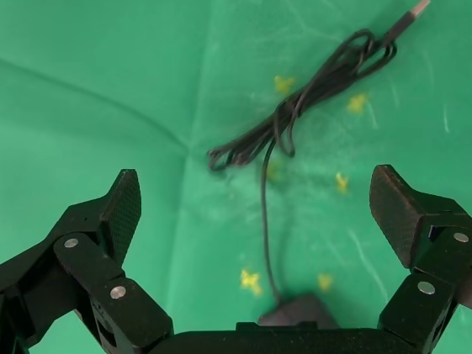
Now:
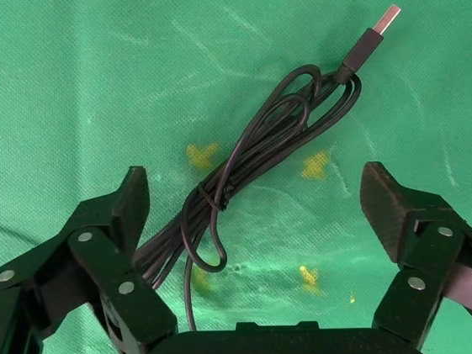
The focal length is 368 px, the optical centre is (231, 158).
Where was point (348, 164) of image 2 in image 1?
[379, 105]
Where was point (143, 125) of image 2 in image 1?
[248, 57]
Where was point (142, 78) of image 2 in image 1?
[253, 25]
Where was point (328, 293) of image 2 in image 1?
[353, 195]
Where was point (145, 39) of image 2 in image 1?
[259, 0]
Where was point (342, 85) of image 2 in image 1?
[384, 47]
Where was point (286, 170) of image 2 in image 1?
[337, 103]
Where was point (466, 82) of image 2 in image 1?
[464, 61]
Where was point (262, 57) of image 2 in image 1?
[332, 23]
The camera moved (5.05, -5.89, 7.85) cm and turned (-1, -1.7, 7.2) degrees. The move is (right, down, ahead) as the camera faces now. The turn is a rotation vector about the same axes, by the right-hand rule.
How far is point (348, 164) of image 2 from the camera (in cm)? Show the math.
Match in image 1: (379, 105)
Lens distortion: small
Without the rotation = (379, 105) rotated by (1, 1.7, -7.2) degrees = (384, 79)
Shift in y = 79 - 164 = -85 px
Pixels from centre = 79 - 158 = -79 px
Depth = (focal length * move down - pixels from centre * move ahead) / shift = (368 * (-5.89) - (-79) * 7.85) / (-85) = (-2167.52 - (-620.15)) / (-85) = -1547.37 / (-85) = 18.2 cm
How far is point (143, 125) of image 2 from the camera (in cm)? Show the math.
Match in image 1: (248, 57)
Lens distortion: small
Without the rotation = (248, 57) rotated by (1, 1.7, -7.2) degrees = (246, 48)
Shift in x = 246 - 143 = 103 px
Pixels from centre = 246 - 231 = 15 px
Depth = (focal length * move right - pixels from centre * move ahead) / shift = (368 * 5.05 - 15 * 7.85) / 103 = (1858.4 - 117.75) / 103 = 1740.65 / 103 = 16.9 cm
